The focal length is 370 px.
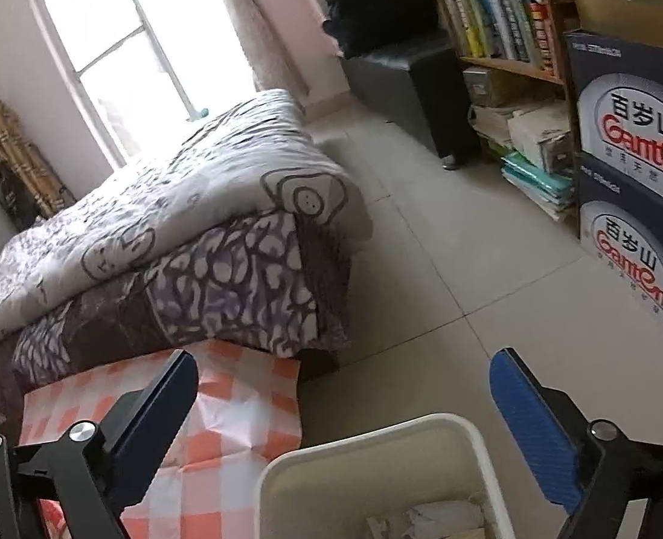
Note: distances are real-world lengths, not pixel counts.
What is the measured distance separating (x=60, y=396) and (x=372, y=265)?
2.679ft

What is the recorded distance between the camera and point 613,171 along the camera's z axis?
0.49 m

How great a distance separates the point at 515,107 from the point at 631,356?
67.2 cm

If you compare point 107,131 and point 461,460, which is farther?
point 107,131

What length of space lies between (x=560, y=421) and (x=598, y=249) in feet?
2.48

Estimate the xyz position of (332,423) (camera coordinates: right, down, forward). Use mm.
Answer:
(0, 289, 658)

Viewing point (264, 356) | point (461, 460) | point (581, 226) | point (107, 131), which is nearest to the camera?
point (461, 460)

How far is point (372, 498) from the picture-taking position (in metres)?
0.40

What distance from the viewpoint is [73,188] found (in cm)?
239.3

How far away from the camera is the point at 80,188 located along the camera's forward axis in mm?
2404

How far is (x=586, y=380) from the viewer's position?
498mm

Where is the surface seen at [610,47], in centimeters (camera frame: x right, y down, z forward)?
(40.5, -32.1, 35.5)

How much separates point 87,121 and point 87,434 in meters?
2.94

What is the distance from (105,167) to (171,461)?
2.69m

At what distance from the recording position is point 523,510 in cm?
40.1

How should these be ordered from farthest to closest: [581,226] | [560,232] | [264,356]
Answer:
[560,232] > [581,226] > [264,356]

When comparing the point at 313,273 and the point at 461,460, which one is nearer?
the point at 461,460

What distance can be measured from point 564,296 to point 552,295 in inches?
0.98

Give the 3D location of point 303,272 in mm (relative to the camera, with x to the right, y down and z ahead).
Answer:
(-43, 4, 571)

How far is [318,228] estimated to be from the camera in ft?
2.02

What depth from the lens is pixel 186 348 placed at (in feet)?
1.90

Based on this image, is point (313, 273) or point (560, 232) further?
point (560, 232)

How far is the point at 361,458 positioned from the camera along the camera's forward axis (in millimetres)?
339
